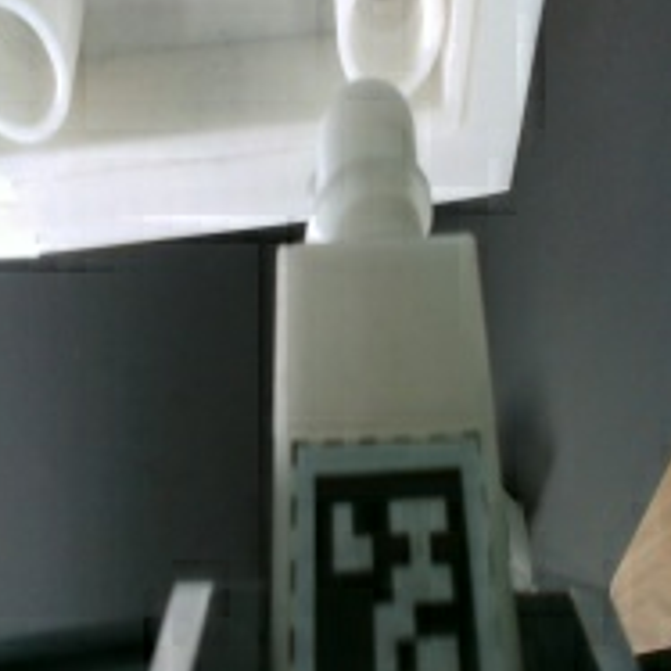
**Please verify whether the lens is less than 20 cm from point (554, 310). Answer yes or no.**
No.

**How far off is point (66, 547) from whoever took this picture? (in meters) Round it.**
0.37 m.

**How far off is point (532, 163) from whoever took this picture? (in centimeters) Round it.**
24 cm.

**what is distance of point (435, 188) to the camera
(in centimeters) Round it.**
20 cm.

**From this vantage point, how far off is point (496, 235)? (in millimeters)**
264 mm.

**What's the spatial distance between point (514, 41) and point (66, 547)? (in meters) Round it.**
0.33 m.

